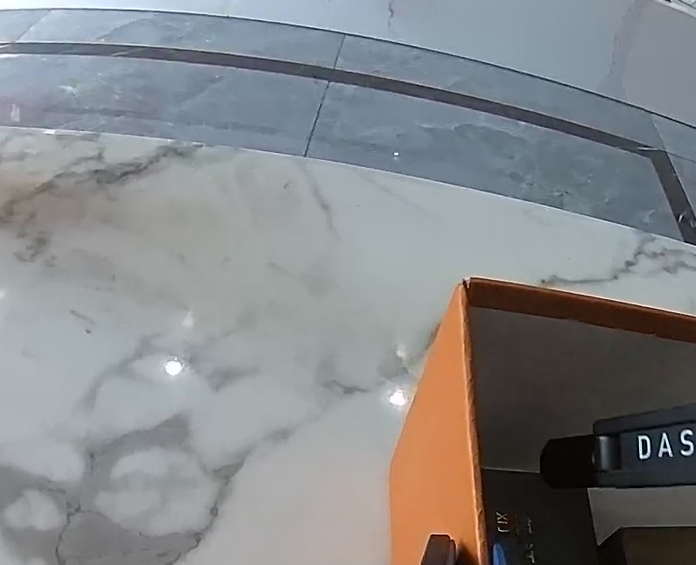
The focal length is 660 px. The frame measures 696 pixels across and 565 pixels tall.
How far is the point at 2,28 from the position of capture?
141.3 cm

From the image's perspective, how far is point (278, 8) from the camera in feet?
4.821

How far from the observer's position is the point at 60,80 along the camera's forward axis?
1.253m

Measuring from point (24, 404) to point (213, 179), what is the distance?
0.603 feet

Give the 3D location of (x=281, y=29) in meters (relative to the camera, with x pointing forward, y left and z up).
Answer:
(1.480, 0.177, 0.606)

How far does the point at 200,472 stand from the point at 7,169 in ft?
0.858

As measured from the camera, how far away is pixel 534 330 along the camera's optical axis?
20.8cm

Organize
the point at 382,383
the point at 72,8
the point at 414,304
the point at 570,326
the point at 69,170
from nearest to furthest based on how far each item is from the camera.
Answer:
1. the point at 570,326
2. the point at 382,383
3. the point at 414,304
4. the point at 69,170
5. the point at 72,8

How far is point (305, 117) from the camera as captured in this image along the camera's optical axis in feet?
4.016

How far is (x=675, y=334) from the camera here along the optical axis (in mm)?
206

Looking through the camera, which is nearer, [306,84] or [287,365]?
[287,365]

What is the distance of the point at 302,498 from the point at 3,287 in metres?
0.201

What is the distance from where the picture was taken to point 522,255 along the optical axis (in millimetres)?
394

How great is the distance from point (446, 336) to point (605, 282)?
9.27 inches

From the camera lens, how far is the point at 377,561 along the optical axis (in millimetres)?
247

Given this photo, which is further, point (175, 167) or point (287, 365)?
point (175, 167)

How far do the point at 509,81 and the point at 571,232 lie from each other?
1.160 metres

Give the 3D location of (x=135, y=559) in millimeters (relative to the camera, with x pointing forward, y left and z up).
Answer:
(234, 89, -105)

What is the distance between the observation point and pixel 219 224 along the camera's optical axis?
0.374 meters

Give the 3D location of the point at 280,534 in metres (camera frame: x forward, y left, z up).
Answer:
(0.250, 0.030, -0.100)

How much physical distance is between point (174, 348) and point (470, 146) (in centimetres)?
102.4

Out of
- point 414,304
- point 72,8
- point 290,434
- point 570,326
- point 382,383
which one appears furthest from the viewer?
point 72,8

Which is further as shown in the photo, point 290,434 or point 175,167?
point 175,167
